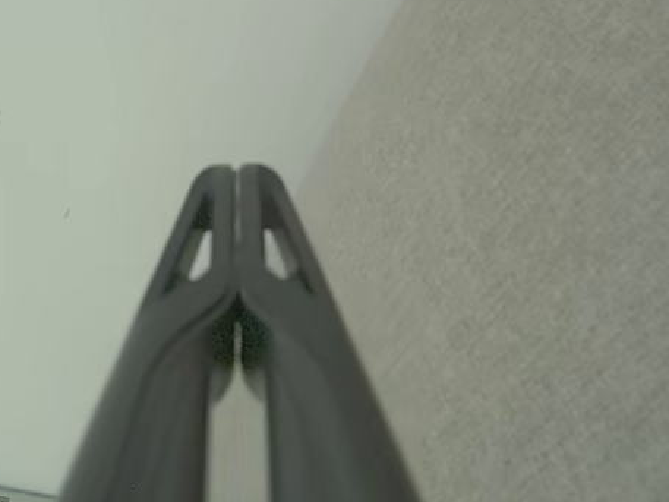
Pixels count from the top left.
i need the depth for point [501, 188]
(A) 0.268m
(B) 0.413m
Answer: (A)
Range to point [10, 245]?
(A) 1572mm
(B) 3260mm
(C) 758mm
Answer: (C)
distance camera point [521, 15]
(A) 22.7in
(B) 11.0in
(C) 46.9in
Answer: (B)
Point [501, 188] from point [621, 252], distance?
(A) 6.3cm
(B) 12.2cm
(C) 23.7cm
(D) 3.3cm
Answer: (A)
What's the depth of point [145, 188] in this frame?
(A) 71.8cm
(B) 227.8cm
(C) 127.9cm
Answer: (A)
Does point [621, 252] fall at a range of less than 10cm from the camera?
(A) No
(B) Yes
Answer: (A)
